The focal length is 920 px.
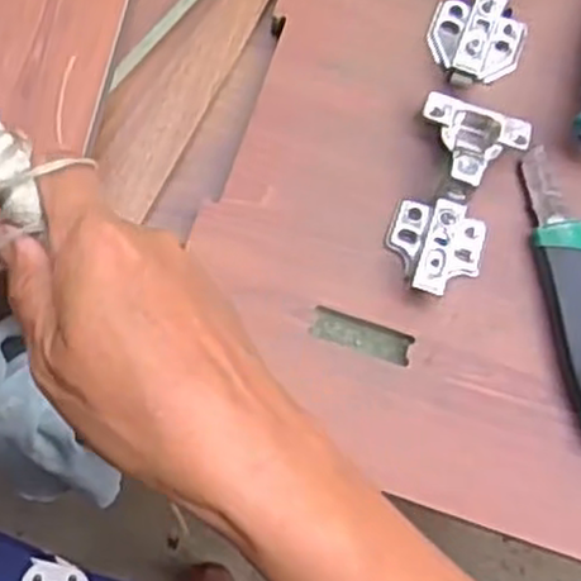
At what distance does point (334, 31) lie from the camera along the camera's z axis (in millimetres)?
535

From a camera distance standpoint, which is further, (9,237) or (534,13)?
(534,13)

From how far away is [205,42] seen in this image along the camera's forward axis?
0.535m

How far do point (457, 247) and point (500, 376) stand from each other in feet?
0.230

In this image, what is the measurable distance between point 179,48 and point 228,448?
1.031 feet

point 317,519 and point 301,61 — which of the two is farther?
point 301,61

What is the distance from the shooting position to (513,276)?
0.504 meters

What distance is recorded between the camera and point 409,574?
1.005ft

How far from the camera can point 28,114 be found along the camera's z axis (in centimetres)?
48.2

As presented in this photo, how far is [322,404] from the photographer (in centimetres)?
49.1

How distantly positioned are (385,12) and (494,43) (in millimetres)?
65

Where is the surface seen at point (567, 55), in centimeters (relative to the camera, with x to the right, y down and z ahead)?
(15.8, -13.6, 53.5)

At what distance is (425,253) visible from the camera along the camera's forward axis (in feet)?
1.591

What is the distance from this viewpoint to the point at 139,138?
518mm

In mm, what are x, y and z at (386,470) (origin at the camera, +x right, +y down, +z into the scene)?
(49, 92, 487)

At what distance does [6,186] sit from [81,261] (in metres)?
0.042

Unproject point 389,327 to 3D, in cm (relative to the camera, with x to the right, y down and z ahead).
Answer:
(5.1, 1.9, 49.2)

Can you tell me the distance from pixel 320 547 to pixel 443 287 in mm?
217

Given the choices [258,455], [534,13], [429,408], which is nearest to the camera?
[258,455]

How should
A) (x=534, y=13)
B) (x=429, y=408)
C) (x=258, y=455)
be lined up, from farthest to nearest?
(x=534, y=13) → (x=429, y=408) → (x=258, y=455)

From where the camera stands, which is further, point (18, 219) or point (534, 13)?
point (534, 13)

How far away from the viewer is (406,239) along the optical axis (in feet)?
1.642

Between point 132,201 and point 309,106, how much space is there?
0.376ft
